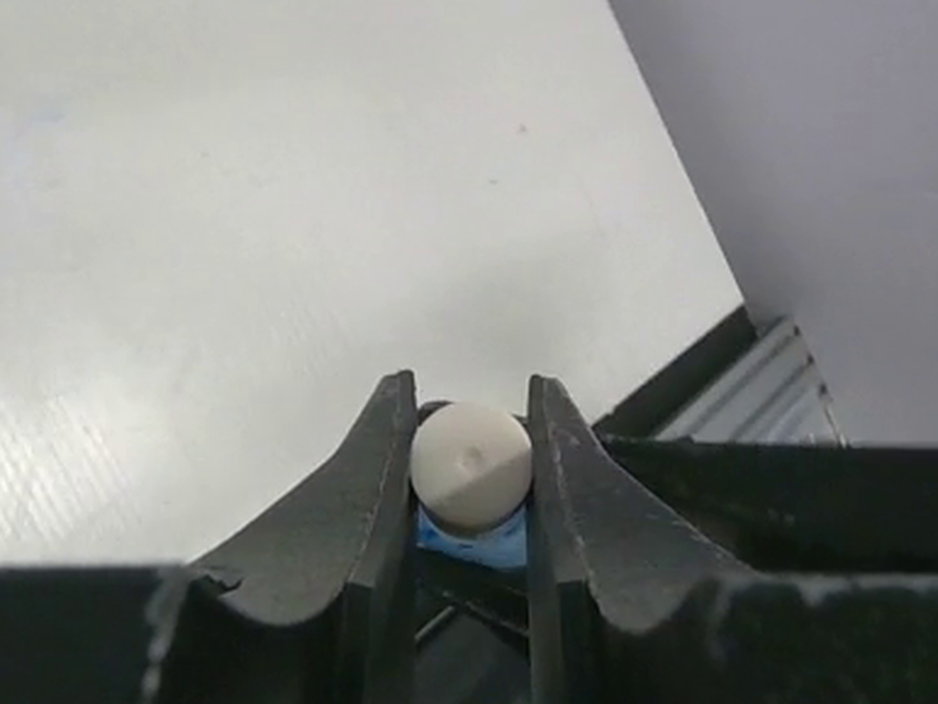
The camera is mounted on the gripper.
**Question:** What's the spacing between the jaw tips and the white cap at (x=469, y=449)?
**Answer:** 3.2 cm.

